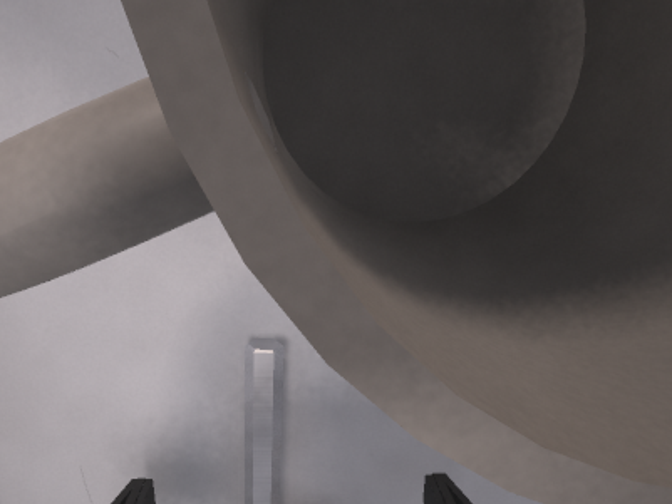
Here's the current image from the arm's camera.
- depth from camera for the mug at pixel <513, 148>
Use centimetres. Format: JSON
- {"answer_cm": 11.0}
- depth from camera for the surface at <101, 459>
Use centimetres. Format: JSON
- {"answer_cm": 12.2}
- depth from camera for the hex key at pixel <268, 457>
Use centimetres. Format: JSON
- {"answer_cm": 11.7}
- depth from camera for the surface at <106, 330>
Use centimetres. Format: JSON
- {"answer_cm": 11.4}
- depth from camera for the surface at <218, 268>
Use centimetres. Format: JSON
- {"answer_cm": 11.4}
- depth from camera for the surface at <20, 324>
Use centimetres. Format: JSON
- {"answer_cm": 11.2}
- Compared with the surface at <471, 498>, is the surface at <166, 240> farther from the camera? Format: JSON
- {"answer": false}
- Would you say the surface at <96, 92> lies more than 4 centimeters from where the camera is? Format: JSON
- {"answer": true}
